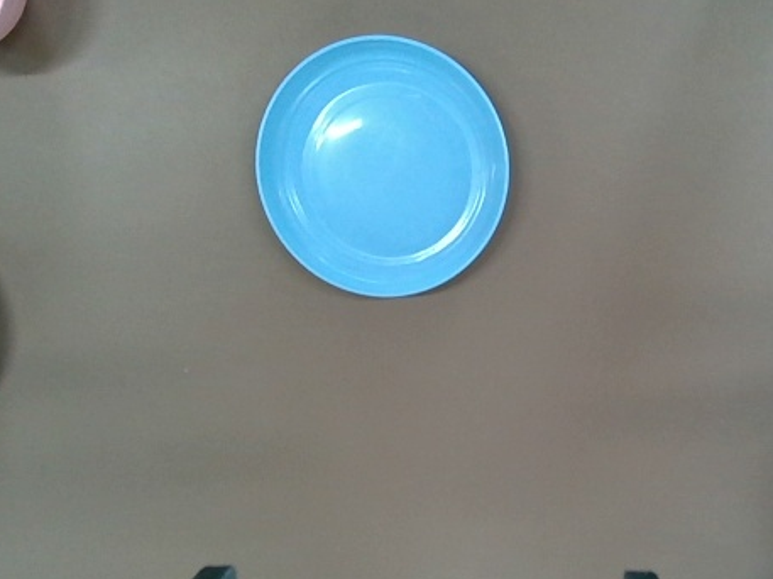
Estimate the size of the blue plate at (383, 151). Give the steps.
Physical size ≈ 19.9 cm
Edge pixels: (383, 36), (383, 295)
Apparent size = 295 − 36 = 259 px
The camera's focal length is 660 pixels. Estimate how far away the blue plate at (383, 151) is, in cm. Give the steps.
Depth = focal length × physical size ÷ apparent size = 660 × 19.9 ÷ 259 = 50.7 cm
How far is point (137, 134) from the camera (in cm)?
52.9
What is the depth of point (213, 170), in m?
0.54
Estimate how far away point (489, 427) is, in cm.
58.8
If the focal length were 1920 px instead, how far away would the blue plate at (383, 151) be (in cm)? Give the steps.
Depth = focal length × physical size ÷ apparent size = 1920 × 19.9 ÷ 259 = 147.5 cm
